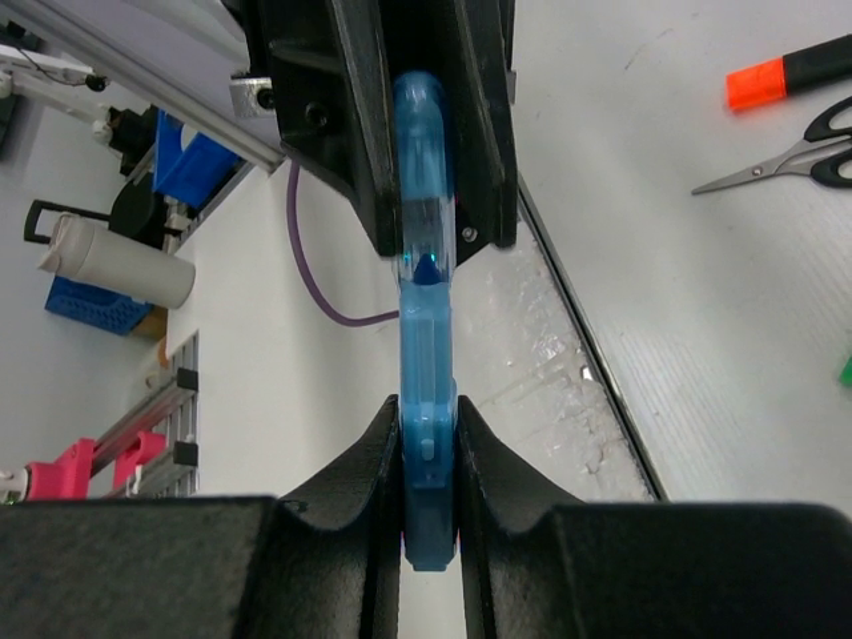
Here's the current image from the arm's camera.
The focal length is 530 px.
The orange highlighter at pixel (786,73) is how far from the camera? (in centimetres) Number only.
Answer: 32
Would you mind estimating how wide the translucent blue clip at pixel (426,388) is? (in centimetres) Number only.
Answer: 1
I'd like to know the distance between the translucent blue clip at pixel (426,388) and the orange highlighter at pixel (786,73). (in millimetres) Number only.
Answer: 345
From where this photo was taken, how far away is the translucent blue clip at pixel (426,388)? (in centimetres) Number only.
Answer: 11
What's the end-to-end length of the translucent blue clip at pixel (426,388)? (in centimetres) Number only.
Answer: 10
